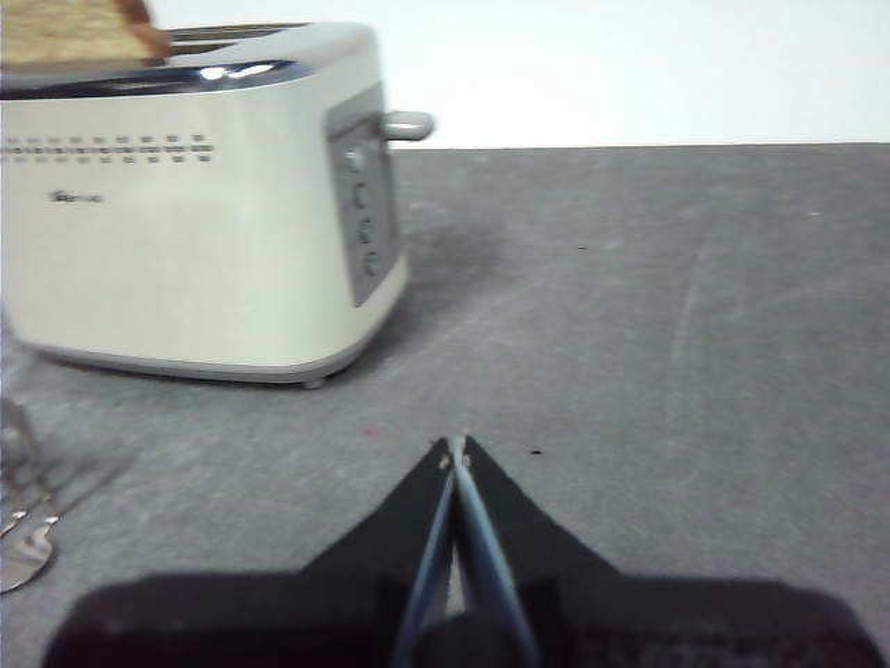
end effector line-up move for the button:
left 2.8 cm, up 5.3 cm
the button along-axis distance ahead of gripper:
26.6 cm
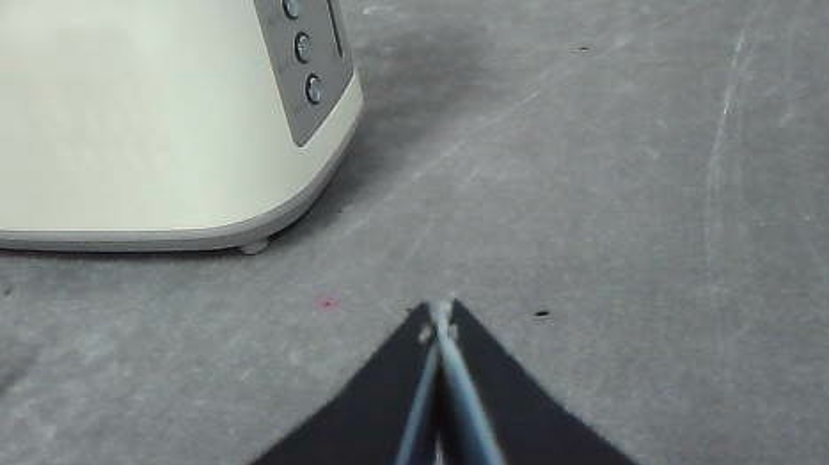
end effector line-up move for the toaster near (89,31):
left 13.2 cm, up 1.1 cm
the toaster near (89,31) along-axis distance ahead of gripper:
19.7 cm
